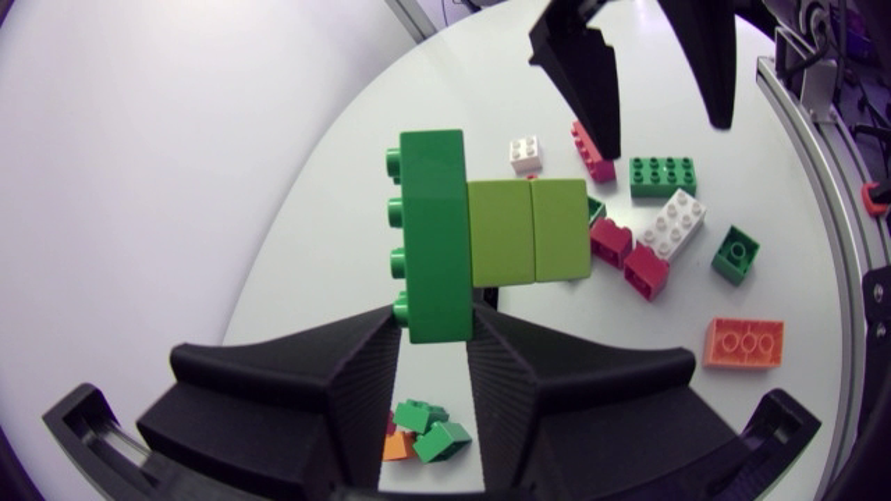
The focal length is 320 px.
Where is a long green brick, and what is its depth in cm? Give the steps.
Pixel: (425, 164)
Edges: (424, 131), (434, 341)
Size in the image = sqrt((434 - 424)^2 + (341 - 131)^2) = 210 px
Physical size ≈ 7.0 cm
Depth = focal length * physical size / size in the image = 320 * 7.0 / 210 = 10.7 cm
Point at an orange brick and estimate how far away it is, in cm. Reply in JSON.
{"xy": [400, 440], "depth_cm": 20.5}
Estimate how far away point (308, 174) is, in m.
0.659
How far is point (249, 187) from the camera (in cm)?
60.9
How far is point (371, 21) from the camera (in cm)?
92.7
